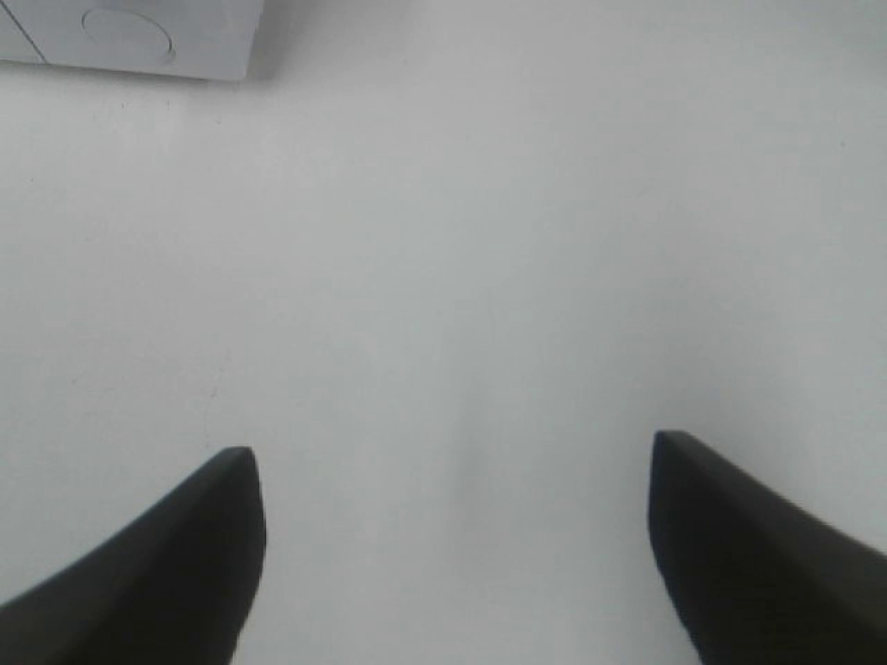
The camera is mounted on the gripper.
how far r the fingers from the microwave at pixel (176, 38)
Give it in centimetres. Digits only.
25.3

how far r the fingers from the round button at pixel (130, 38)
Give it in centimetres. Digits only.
26.5

